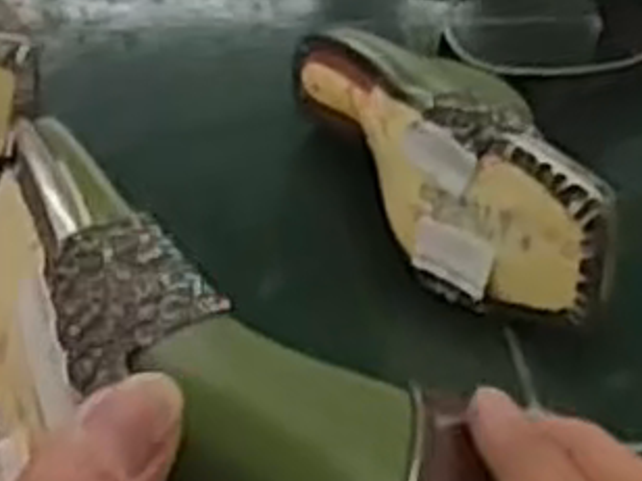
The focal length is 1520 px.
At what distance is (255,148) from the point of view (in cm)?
74.2

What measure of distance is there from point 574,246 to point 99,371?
0.284 m

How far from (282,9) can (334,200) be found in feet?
0.600

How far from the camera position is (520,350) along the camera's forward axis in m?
0.610

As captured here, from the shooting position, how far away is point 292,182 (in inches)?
28.49

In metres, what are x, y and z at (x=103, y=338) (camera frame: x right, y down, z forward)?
(-0.048, 0.022, 0.346)

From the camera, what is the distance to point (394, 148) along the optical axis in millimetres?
633

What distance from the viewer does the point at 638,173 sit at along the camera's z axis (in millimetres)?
764

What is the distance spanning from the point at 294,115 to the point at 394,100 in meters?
0.129

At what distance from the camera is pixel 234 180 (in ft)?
2.377

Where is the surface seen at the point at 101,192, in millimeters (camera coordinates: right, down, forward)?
(-52, -12, 373)

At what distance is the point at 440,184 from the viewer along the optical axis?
60.8 centimetres

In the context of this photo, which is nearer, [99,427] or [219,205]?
[99,427]

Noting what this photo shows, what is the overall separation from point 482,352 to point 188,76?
254mm

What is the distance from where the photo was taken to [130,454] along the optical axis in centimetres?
32.8

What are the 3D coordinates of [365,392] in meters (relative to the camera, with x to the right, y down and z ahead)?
(0.011, 0.038, 0.383)

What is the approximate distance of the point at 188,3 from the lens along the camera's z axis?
2.797 ft

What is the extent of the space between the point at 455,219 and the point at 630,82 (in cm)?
27.9

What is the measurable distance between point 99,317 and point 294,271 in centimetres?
32.6

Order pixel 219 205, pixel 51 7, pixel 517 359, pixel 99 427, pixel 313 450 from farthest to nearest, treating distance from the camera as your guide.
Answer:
pixel 51 7, pixel 219 205, pixel 517 359, pixel 313 450, pixel 99 427

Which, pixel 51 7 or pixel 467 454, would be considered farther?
pixel 51 7

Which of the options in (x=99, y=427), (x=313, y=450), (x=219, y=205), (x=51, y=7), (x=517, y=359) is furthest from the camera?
(x=51, y=7)

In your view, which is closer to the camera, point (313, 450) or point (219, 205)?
point (313, 450)
